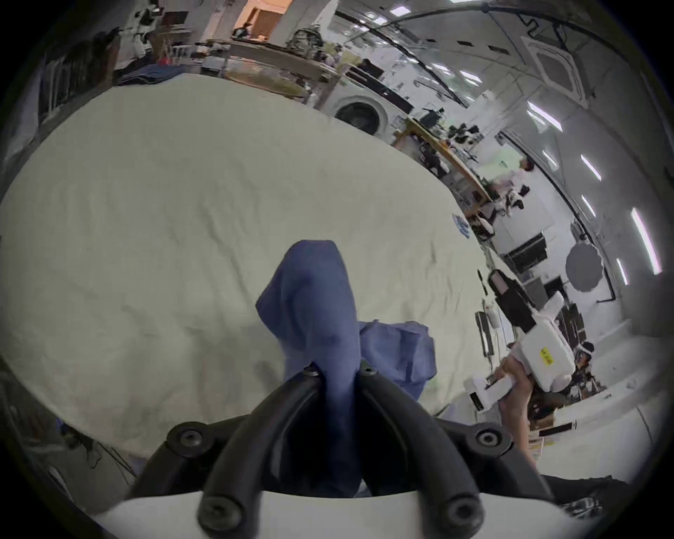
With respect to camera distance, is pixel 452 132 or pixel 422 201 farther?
pixel 452 132

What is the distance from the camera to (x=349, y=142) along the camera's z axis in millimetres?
687

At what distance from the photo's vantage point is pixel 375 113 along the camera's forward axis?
3.956ft

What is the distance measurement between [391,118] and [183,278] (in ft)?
5.499

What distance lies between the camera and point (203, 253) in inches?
9.43

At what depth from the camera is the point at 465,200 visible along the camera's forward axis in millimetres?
4339

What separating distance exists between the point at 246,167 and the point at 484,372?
2.789ft

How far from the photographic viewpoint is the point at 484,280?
77.5 cm

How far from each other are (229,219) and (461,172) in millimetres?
2200

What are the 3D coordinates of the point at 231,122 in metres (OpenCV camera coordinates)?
(-0.287, -0.402, 0.397)

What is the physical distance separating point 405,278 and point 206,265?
406 millimetres

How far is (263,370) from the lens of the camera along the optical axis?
22.1 cm

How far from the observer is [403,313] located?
1.314 ft

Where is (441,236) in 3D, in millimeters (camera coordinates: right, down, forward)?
(396, -128, 691)

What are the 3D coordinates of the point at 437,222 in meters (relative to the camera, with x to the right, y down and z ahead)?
(0.411, -0.194, 0.740)

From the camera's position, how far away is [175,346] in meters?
0.173

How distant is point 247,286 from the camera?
25.9 centimetres

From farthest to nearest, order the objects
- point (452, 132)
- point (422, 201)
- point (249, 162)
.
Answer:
point (452, 132) > point (422, 201) > point (249, 162)

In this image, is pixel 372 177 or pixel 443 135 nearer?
pixel 372 177

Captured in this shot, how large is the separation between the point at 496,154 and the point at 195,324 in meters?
6.469

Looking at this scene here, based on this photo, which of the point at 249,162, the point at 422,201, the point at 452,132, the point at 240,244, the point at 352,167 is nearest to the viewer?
the point at 240,244

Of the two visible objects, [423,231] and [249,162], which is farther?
[423,231]

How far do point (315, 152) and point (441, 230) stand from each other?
0.562m
